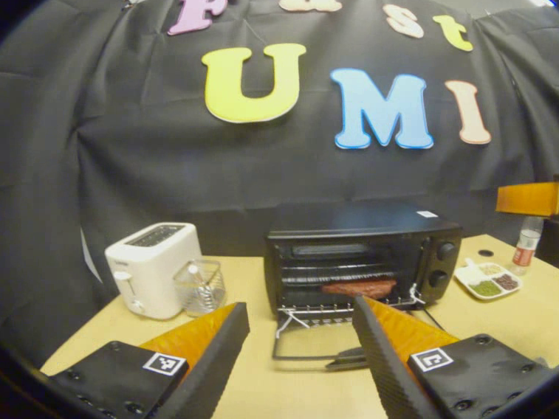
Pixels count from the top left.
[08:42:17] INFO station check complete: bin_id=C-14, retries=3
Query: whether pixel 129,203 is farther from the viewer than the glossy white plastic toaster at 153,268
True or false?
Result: True.
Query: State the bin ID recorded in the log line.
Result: C-14
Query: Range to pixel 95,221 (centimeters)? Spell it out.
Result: Seventy-one centimetres.
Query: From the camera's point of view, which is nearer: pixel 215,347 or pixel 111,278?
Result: Pixel 215,347.
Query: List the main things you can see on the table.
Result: Toaster, wire basket, toaster oven, divided dish, bottle
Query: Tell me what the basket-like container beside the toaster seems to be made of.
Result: Metal wire
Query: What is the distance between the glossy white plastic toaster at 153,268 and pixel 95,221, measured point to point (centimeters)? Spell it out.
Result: Fifty-eight centimetres.
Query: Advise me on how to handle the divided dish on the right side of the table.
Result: Keep it level while lifting it so the contents of its compartments don't spill.
